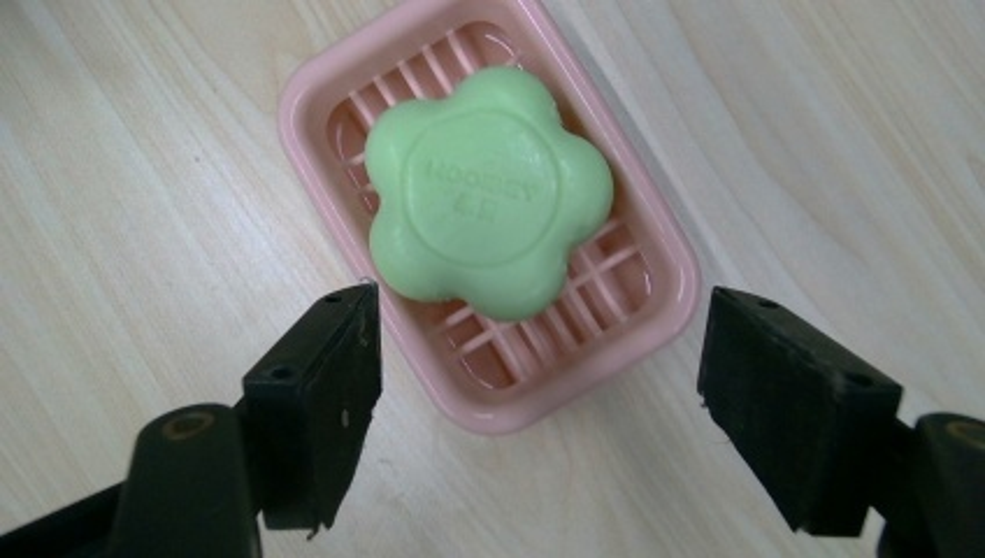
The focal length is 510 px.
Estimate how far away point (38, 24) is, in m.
0.182
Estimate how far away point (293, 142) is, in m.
0.143
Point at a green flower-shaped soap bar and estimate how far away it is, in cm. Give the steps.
Position in the image: (493, 184)
Edge pixels: (490, 68), (490, 315)
Size in the image = 315 - 68 = 247 px
Real size: about 6.1 cm
Depth = focal length * real size / size in the image = 510 * 6.1 / 247 = 12.6 cm
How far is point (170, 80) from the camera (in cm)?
17.9
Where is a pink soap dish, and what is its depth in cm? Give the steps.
Position in the image: (500, 373)
Edge pixels: (363, 275), (614, 125)
Size in the image = sqrt((614 - 363)^2 + (275 - 125)^2) = 292 px
Real size: about 8.1 cm
Depth = focal length * real size / size in the image = 510 * 8.1 / 292 = 14.1 cm
